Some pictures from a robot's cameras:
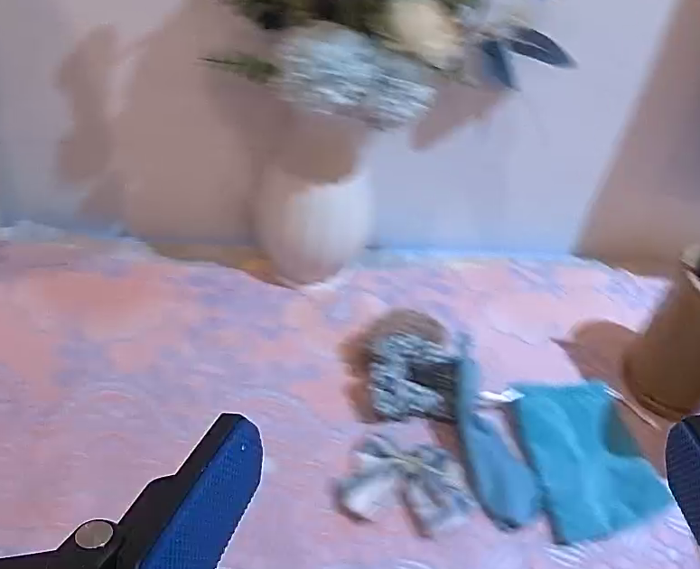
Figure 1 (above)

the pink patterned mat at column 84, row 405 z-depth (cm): 33
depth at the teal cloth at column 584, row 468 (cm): 34
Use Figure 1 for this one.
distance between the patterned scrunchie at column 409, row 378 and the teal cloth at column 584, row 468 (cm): 14
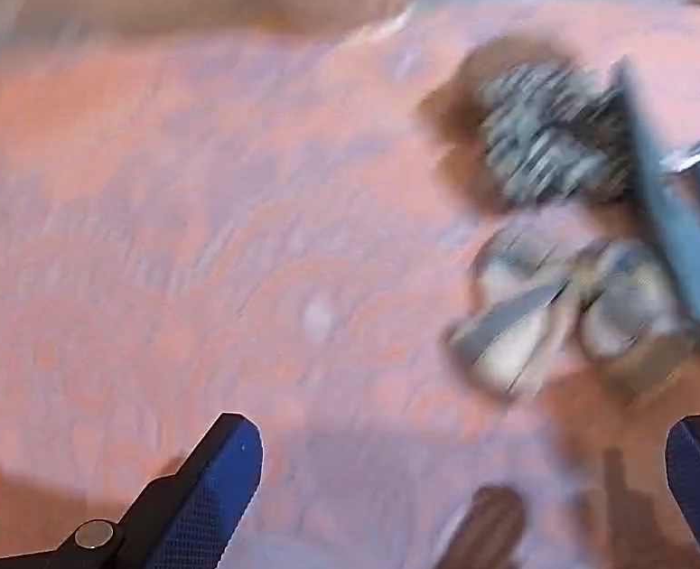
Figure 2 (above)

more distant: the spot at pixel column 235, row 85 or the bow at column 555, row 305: spot at pixel column 235, row 85
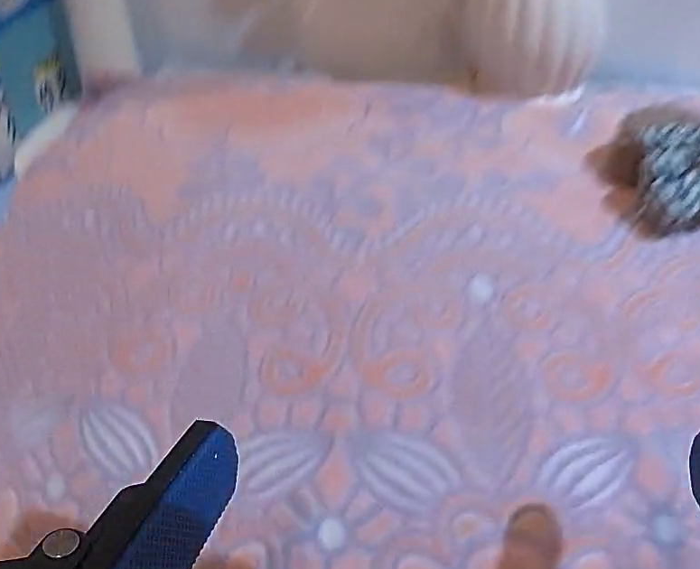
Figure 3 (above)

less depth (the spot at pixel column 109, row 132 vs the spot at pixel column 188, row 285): spot at pixel column 188, row 285
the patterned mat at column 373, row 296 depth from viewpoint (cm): 22
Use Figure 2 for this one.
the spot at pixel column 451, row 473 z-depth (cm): 15
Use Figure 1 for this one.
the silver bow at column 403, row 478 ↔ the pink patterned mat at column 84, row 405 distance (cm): 21
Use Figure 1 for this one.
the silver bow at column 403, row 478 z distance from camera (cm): 33
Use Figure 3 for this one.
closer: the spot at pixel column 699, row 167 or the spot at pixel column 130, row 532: spot at pixel column 130, row 532
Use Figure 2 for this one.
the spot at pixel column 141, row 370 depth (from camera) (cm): 17
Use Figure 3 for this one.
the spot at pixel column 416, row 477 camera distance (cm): 16
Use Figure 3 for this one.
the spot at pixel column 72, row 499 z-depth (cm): 16
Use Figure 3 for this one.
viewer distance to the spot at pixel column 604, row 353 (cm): 18
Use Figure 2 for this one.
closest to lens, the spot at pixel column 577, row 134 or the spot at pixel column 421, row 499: spot at pixel column 421, row 499
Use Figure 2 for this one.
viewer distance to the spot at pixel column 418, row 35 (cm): 28
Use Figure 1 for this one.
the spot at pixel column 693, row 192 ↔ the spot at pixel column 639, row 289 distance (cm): 15
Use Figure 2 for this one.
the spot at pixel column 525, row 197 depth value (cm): 21
